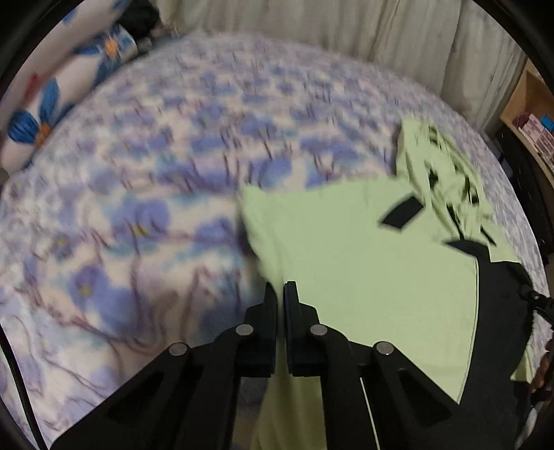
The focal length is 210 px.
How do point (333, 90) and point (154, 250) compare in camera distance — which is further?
point (333, 90)

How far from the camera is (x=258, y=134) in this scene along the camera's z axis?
250 millimetres

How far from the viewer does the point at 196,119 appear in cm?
25.1

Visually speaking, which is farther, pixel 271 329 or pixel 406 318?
pixel 406 318

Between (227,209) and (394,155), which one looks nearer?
(227,209)

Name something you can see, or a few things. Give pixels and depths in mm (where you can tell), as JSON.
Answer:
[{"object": "blue-and-purple floral sheet", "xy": [138, 215], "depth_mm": 162}, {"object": "pale curtain", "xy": [311, 20]}, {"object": "light green garment", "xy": [364, 262], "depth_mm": 164}, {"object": "wooden shelf", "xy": [524, 92]}]

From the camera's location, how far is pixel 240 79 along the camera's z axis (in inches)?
13.04

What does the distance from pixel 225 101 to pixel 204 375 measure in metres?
0.34

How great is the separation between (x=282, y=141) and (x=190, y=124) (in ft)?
0.41

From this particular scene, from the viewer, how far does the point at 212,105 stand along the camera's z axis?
273mm

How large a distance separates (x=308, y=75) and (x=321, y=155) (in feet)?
1.01

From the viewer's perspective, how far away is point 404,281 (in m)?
0.16

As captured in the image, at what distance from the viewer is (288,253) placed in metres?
0.16

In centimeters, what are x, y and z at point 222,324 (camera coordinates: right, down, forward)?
(-3.7, 6.2, 13.3)

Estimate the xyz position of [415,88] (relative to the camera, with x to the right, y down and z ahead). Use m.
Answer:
(0.630, -0.660, 0.634)

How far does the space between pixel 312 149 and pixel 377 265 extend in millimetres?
162

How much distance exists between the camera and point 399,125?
342mm

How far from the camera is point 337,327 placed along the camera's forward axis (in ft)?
0.44
